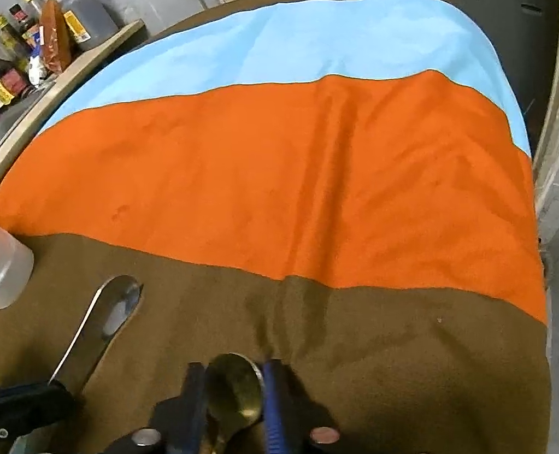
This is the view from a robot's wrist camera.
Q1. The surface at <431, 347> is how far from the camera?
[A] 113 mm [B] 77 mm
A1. [A] 113 mm

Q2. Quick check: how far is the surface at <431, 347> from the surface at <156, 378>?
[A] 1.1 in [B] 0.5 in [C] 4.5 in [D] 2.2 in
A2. [C] 4.5 in

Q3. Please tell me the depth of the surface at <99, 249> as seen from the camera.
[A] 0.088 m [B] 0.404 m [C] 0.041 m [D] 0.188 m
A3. [D] 0.188 m

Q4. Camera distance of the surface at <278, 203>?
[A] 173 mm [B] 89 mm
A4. [A] 173 mm

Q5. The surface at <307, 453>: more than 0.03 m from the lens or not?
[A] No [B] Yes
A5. [B] Yes

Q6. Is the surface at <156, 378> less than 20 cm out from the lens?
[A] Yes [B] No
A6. [A] Yes

